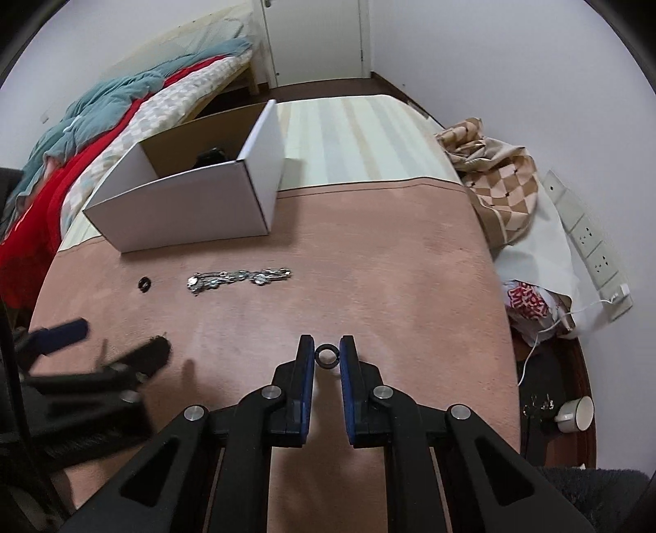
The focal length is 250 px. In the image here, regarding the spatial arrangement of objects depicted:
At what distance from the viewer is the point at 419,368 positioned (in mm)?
135

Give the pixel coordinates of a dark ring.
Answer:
(326, 356)

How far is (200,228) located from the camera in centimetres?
18.6

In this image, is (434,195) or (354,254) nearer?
(354,254)

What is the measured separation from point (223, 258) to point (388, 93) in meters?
2.05

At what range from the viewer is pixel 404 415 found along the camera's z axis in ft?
0.20

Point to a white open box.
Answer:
[184, 204]

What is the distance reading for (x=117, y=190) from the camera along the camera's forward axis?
19.0 cm

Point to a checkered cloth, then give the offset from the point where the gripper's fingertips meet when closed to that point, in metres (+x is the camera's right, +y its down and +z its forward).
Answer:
[499, 176], offset (0.487, -0.323, 0.415)

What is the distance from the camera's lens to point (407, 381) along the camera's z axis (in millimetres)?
131

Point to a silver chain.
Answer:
(240, 278)

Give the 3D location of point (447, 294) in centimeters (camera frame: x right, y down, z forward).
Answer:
(8.2, 1.1, 15.8)

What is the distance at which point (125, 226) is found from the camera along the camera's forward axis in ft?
0.57

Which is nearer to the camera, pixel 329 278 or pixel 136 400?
pixel 136 400

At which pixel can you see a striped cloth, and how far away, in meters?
(352, 139), 0.271 meters

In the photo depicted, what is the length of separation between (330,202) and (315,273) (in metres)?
0.07

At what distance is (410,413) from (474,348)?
103 millimetres

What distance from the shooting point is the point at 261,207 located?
17.3 cm

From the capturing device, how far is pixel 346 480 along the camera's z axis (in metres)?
0.10

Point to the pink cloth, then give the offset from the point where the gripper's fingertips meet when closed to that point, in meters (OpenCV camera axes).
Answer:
(390,245), offset (0.046, -0.061, 0.053)

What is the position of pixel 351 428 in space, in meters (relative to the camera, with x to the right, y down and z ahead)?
(0.007, 0.044, 0.064)

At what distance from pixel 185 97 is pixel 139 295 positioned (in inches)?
33.03

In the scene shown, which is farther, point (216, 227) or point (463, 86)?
point (463, 86)
